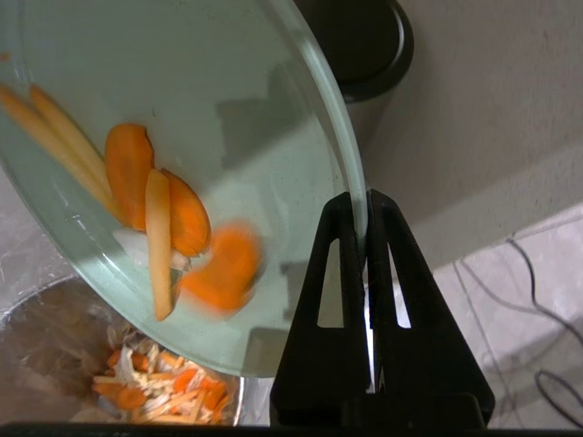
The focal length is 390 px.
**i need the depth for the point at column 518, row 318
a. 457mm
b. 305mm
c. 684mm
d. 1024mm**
c. 684mm

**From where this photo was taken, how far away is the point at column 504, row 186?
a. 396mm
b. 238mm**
a. 396mm

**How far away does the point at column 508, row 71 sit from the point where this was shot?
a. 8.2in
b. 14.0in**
b. 14.0in

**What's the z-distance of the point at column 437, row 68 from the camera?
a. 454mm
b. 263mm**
a. 454mm

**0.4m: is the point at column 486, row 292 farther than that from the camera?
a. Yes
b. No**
a. Yes

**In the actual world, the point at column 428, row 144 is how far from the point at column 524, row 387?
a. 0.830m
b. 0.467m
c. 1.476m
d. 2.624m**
b. 0.467m

